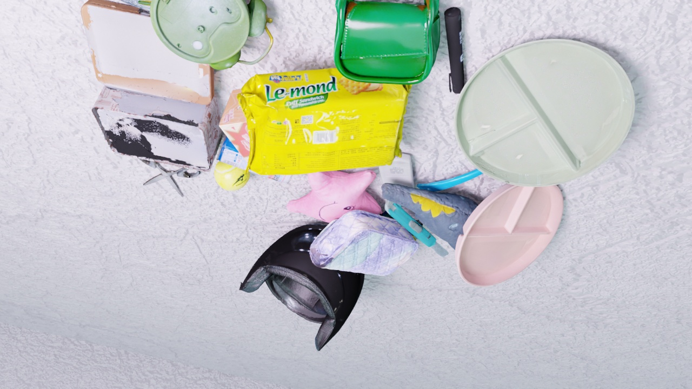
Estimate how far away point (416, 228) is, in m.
0.963
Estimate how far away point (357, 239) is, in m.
0.925
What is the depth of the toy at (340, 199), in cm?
93.1
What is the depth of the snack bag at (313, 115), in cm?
70.4
